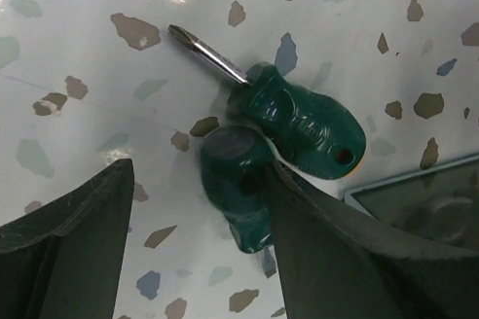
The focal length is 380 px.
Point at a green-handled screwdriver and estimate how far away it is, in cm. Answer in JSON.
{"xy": [314, 133], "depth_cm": 15.4}
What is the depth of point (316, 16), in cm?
16.8
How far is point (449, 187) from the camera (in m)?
0.209
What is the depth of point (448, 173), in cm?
21.3
